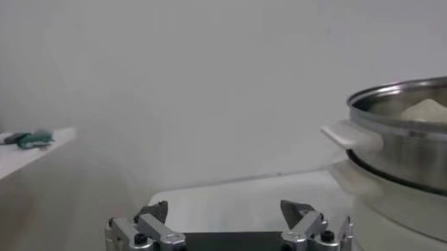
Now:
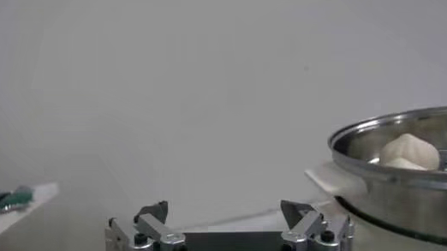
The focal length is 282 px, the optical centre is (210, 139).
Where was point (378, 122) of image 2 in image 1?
[401, 87]
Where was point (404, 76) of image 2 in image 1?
[433, 46]
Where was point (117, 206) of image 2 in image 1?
[131, 157]
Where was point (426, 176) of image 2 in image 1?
[444, 129]
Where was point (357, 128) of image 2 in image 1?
[379, 92]
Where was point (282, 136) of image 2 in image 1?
[298, 100]
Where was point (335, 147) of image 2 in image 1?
[353, 105]
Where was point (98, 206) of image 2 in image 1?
[113, 156]
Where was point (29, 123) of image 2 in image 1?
[49, 69]
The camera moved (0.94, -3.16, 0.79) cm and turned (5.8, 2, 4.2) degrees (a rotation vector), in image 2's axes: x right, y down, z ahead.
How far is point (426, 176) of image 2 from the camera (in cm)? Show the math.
Match in image 1: (444, 129)
Lens distortion: small
Corrected for the turn = (444, 129) rotated by (-5.8, -2, -4.2) degrees = (427, 141)
Parallax in y = 141 − 176 = -35 px
Pixels from centre = 141 − 139 = 2 px
Depth = (focal length × move down − pixels from centre × move ahead) ÷ parallax = (282 × (-3.16) − 2 × 0.79) ÷ (-35) = (-891.12 − 1.58) ÷ (-35) = -892.7 ÷ (-35) = 25.5 cm
